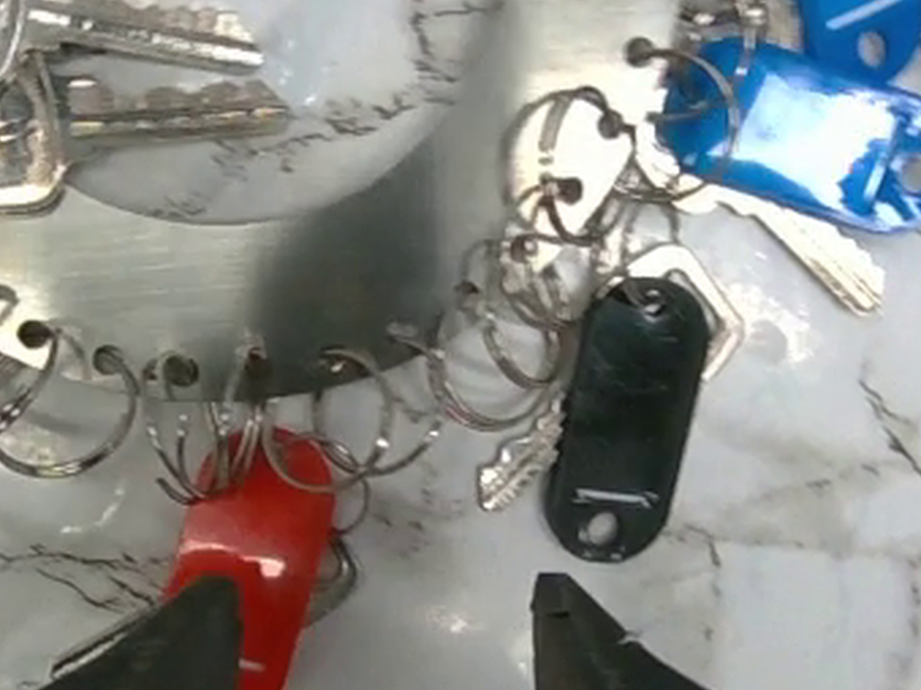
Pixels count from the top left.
- If the black tag seen at (645, 332) and the red tag seen at (259, 536) traded places in a tray, with the red tag seen at (259, 536) moving to where the black tag seen at (645, 332) is, which way in the image would the red tag seen at (259, 536) move, left or right?
Options: left | right
- right
- Is pulling the black tag seen at (645, 332) to the right in the photo a way to move it away from the red tag seen at (259, 536)?
Options: no | yes
- yes
- Suppose a haze effect is added that grows stronger toward the top of the picture; which of the red tag seen at (259, 536) or the black tag seen at (645, 332) looks hazier?
Options: the red tag | the black tag
- the black tag
